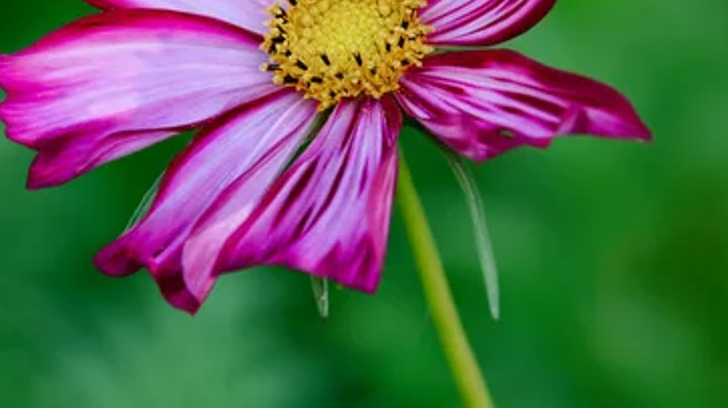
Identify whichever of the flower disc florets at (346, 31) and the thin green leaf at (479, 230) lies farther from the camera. flower disc florets
